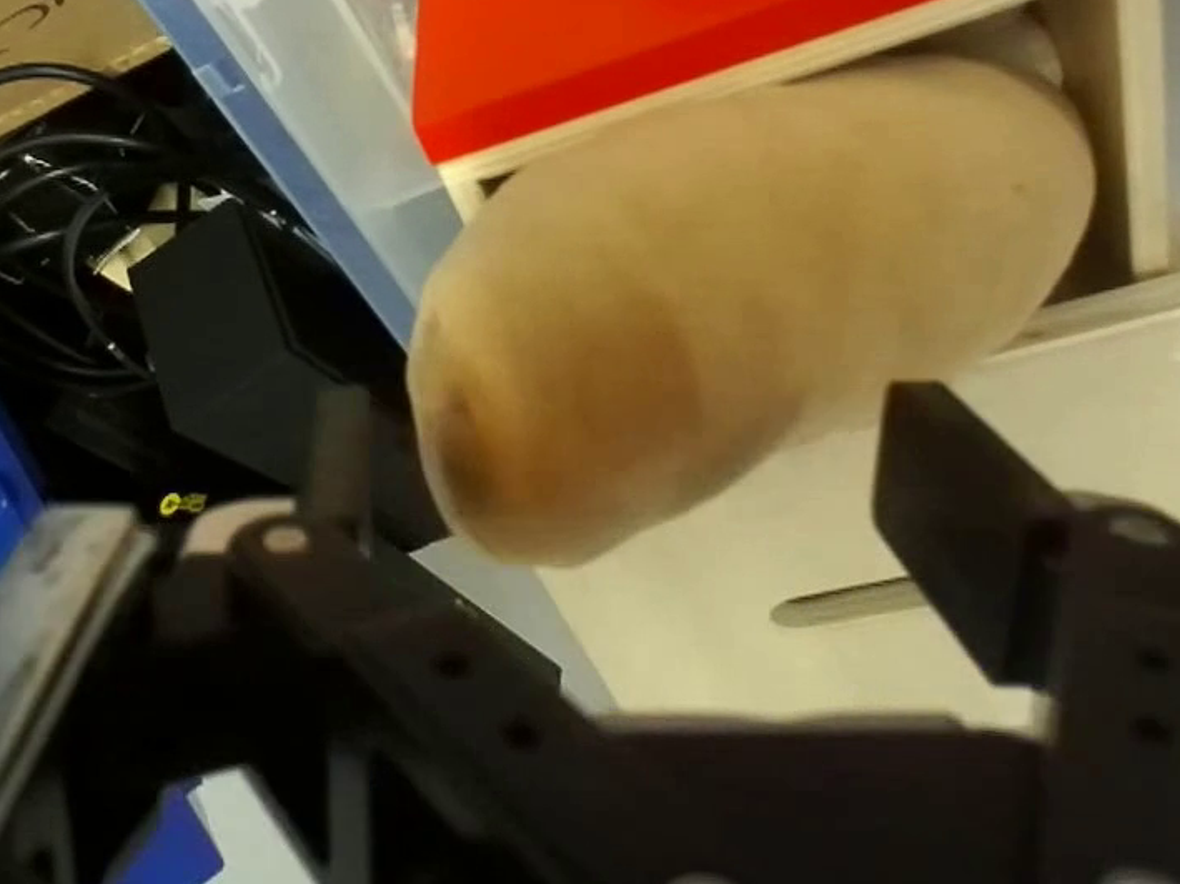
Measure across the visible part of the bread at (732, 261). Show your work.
Real size ≈ 5.4 cm
Edges: (656, 110), (819, 432)
Size in pixels = √((819 - 656)² + (432 - 110)²) = 361 px
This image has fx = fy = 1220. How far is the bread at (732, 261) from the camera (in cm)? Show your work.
Distance from the camera = focal length · real size / size in pixels = 1220 · 5.4 / 361 = 18.2 cm
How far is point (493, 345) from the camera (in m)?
0.168
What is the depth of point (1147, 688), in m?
0.085
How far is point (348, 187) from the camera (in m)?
0.335
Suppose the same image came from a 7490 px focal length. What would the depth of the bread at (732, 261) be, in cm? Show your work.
Distance from the camera = focal length · real size / size in pixels = 7490 · 5.4 / 361 = 112.0 cm
